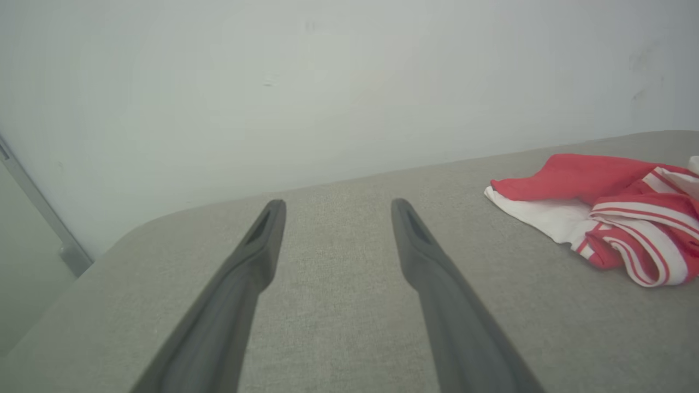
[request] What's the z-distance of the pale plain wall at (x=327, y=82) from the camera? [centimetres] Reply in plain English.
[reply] The pale plain wall at (x=327, y=82) sits 54.5 centimetres from the camera.
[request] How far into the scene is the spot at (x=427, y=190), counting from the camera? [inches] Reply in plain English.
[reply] The distance from the camera to the spot at (x=427, y=190) is 15.3 inches.
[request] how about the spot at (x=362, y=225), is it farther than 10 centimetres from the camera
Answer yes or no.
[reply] yes
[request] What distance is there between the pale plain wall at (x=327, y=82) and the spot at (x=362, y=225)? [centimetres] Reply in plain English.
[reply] A straight line from the pale plain wall at (x=327, y=82) to the spot at (x=362, y=225) would be 34.4 centimetres long.
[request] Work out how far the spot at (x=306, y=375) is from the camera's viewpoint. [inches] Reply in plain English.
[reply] Along the camera's viewing axis, the spot at (x=306, y=375) is 7.7 inches out.
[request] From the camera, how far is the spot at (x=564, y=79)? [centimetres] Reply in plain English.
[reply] From the viewpoint of this photo, the spot at (x=564, y=79) is 57.5 centimetres away.
